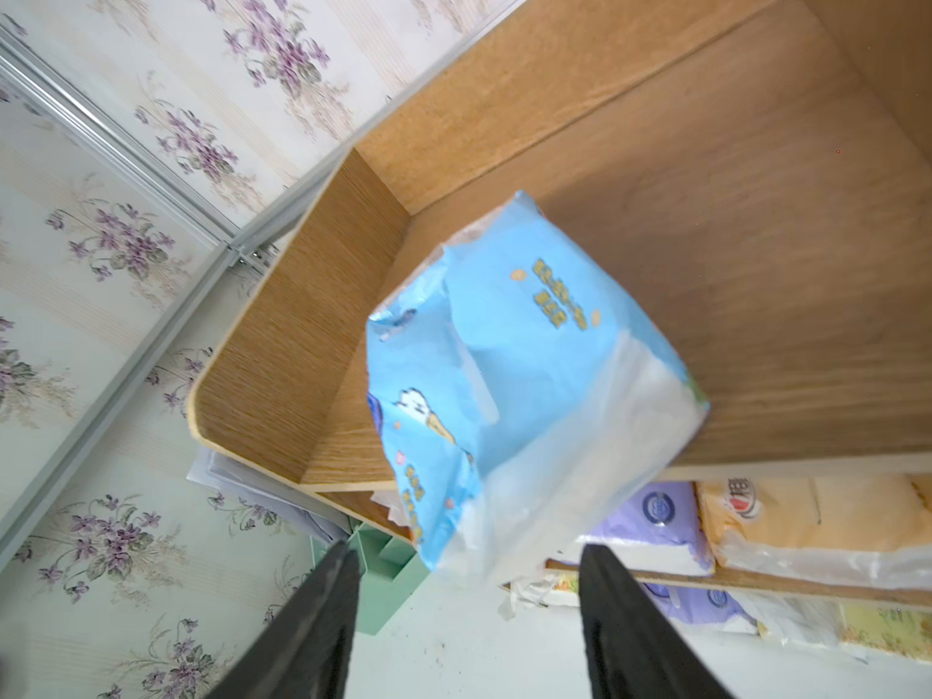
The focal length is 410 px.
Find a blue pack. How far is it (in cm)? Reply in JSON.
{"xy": [535, 398], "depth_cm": 11.9}
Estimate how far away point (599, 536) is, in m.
0.220
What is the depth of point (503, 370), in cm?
12.5
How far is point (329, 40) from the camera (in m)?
0.441
